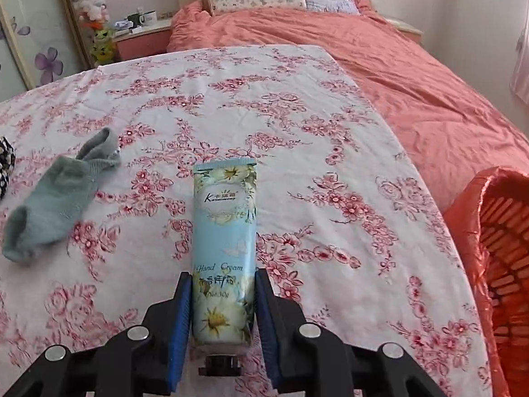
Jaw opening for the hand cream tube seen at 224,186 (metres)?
0.025
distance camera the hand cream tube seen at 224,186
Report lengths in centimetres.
12.2
